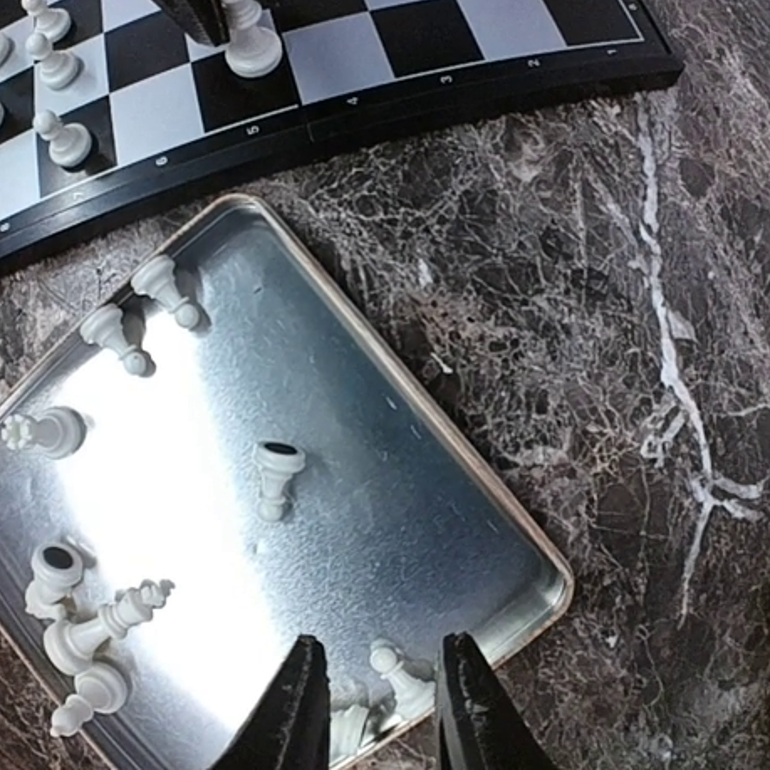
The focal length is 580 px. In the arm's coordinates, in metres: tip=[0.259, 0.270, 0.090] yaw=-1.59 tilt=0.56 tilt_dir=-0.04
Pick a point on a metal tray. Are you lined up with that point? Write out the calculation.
Metal tray: pixel (405, 544)
Going straight down, the gripper lands at: (380, 565)
Gap right in the picture ≈ 0.007 m
Gap up in the picture ≈ 0.007 m
Picture right, in the arm's axes = (cos(yaw), sin(yaw)) = (cos(-1.59), sin(-1.59)) = (-0.019, -1.000)
Picture up, in the arm's axes = (-sin(yaw), cos(yaw)) = (1.000, -0.019)
Move = gap right × picture right + gap up × picture up = 0.007 × (-0.019, -1.000) + 0.007 × (1.000, -0.019) = (0.007, -0.007) m
New position = tip + move = (0.259, 0.270) + (0.007, -0.007) = (0.266, 0.263) m
Distance to move = √(0.007² + (-0.007)²) = 0.010 m
Lined up (within 0.02 m)? 0.010 < 0.02, so yes
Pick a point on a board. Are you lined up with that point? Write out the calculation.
Board: pixel (405, 49)
Going straight down, the gripper lands at: (380, 565)
Gap right in the picture ≈ 0.009 m
Gap up in the picture ≈ 0.167 m
Picture right, in the arm's axes = (cos(yaw), sin(yaw)) = (cos(-1.59), sin(-1.59)) = (-0.019, -1.000)
Picture up, in the arm's axes = (-sin(yaw), cos(yaw)) = (1.000, -0.019)
Move = gap right × picture right + gap up × picture up = 0.009 × (-0.019, -1.000) + 0.167 × (1.000, -0.019) = (0.167, -0.012) m
New position = tip + move = (0.259, 0.270) + (0.167, -0.012) = (0.426, 0.258) m
Distance to move = √(0.167² + (-0.012)²) = 0.167 m
Lined up (within 0.02 m)? 0.167 ≥ 0.02, so no
